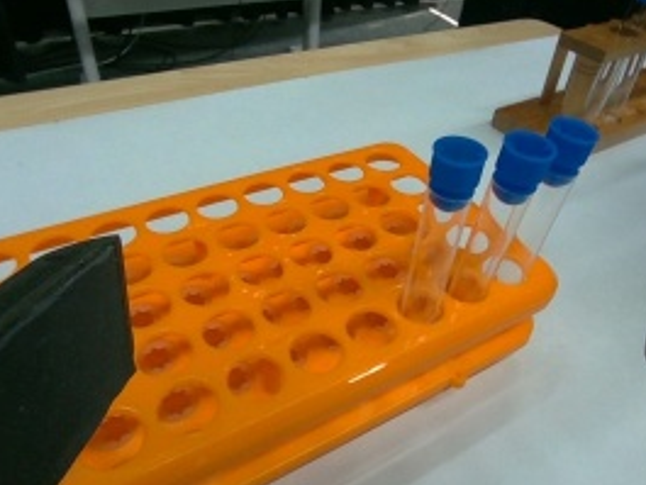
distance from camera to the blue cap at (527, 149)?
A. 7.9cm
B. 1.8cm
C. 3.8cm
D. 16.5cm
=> D
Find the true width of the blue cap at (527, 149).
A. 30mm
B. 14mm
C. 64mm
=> B
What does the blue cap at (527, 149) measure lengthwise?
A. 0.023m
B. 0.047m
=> A
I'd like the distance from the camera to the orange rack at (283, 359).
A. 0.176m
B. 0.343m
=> A
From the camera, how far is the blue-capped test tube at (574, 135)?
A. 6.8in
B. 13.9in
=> A
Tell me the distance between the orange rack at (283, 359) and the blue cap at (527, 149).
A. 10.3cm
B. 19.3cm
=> A
